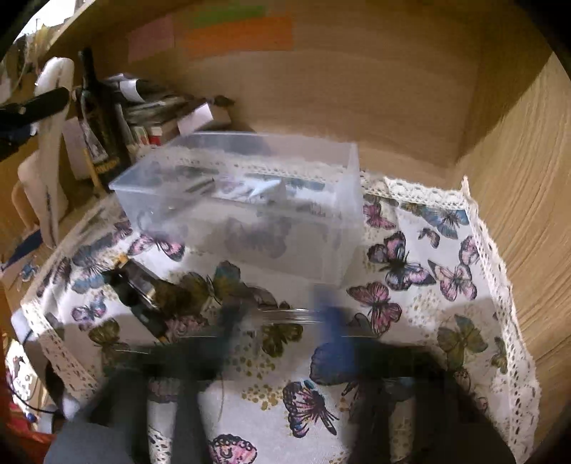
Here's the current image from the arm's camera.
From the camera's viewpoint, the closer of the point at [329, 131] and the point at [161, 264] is the point at [161, 264].
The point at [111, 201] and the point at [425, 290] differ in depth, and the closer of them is the point at [425, 290].
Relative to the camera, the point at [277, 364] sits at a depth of 144 mm.
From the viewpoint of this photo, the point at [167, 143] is 265 mm away.
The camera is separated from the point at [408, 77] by 237 mm.
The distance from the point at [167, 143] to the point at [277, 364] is 302 mm.
